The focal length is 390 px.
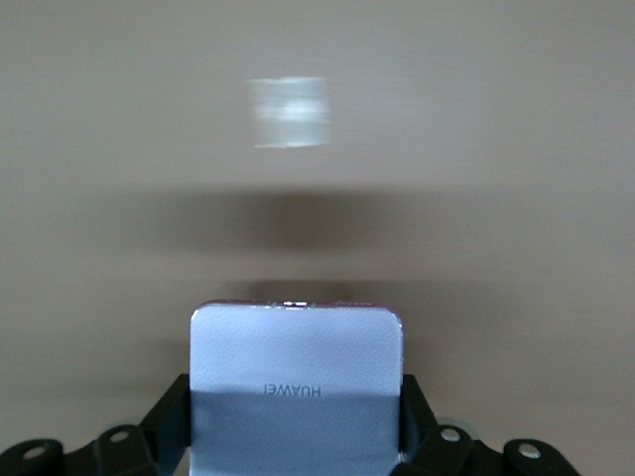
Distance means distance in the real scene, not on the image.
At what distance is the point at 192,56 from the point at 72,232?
0.101 metres

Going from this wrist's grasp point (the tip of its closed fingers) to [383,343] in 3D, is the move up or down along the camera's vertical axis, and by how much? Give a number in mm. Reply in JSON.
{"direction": "up", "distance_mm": 29}

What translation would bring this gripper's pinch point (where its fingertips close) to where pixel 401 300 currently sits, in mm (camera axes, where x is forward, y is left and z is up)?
(27, -50, 33)

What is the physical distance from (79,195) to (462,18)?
0.190m

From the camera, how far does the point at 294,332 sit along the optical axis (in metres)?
0.128

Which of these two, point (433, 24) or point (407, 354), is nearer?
point (433, 24)

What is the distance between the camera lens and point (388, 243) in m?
0.185

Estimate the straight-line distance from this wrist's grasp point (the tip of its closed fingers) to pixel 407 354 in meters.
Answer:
0.064

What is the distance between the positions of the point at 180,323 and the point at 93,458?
9.4 centimetres

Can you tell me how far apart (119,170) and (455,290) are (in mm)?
170

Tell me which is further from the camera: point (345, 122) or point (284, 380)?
point (345, 122)

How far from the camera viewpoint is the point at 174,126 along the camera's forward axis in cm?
17.3

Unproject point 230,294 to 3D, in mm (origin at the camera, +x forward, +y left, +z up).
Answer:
(190, 45, -26)

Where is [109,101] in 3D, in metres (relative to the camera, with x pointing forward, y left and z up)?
(0.170, 0.094, 0.063)

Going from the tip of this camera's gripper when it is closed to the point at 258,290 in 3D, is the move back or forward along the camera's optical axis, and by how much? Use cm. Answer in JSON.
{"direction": "forward", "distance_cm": 2.6}

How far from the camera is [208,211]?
181 millimetres

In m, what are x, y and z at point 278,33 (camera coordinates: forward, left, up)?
(0.164, 0.018, 0.090)

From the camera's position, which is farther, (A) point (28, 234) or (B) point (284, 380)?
(A) point (28, 234)

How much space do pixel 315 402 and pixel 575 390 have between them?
15.8 cm

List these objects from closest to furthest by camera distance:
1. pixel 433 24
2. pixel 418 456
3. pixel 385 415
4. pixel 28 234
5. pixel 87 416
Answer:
pixel 418 456 < pixel 385 415 < pixel 433 24 < pixel 28 234 < pixel 87 416

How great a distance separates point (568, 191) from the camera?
180mm

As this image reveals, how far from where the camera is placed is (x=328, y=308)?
12.8cm

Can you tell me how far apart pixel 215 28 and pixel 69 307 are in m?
0.152

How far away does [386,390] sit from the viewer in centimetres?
12.7

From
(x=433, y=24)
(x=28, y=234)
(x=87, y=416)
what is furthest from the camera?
(x=87, y=416)

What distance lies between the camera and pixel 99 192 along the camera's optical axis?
17.9 centimetres

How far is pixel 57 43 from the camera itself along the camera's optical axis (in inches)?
6.49
